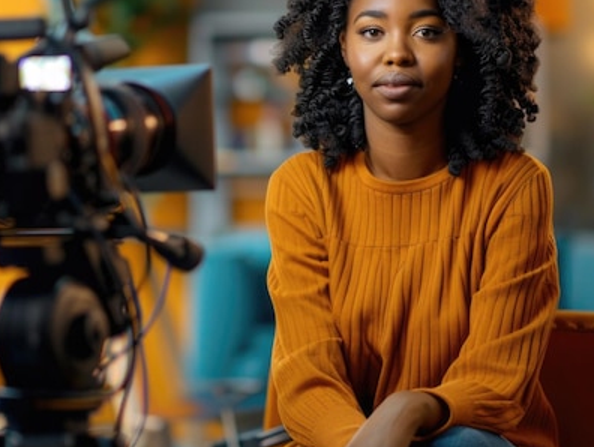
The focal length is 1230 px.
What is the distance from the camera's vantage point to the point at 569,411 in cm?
162

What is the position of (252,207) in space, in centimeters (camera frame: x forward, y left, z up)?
(481, 17, 6)

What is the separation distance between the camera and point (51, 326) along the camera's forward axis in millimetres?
1078

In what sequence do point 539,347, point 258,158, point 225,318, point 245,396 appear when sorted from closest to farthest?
1. point 539,347
2. point 245,396
3. point 225,318
4. point 258,158

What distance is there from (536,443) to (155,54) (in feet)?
11.6

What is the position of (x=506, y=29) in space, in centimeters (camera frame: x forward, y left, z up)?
(147, -25, 23)

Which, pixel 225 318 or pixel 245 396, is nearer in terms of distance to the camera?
pixel 245 396

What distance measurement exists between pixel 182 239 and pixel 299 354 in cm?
29

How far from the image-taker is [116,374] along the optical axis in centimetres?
226

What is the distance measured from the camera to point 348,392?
1416mm

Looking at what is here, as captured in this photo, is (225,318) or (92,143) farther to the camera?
(225,318)

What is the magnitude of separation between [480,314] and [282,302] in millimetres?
236

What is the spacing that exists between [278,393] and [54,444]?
0.39 metres

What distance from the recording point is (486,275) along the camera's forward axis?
4.63 ft

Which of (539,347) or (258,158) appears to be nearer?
(539,347)

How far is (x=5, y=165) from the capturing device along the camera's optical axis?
3.48ft

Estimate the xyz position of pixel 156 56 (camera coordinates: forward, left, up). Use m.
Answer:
(4.73, 0.54, 0.65)

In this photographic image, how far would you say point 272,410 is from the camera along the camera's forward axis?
161 cm

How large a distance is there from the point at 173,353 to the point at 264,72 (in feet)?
8.63

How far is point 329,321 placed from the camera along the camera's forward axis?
4.78 feet

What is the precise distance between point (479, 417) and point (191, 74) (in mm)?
534

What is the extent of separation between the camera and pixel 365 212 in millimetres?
1484

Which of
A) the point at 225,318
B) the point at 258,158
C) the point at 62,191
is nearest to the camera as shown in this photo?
the point at 62,191
